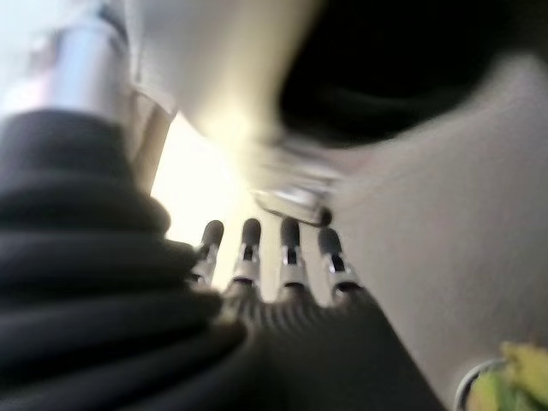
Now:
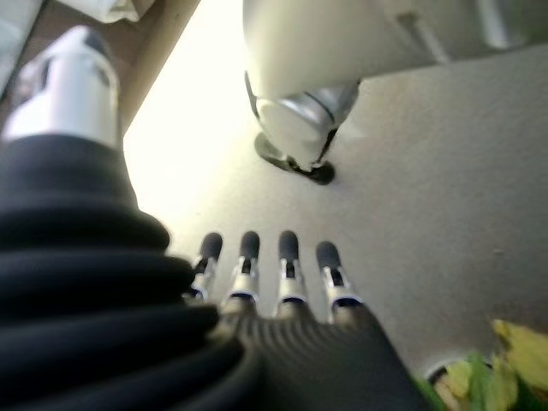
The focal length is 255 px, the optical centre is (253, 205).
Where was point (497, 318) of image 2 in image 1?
[504, 324]
